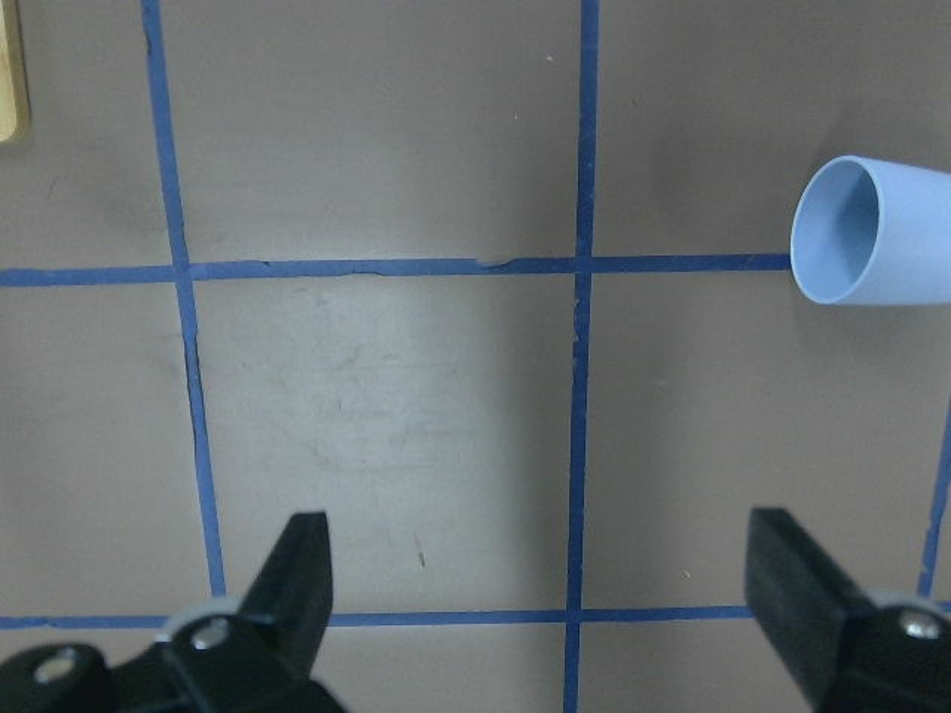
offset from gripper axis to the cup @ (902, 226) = 184 millimeters to the right / 62 millimeters up
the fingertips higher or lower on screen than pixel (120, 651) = higher
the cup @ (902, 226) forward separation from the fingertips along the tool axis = 196 millimeters
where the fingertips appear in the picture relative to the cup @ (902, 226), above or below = below
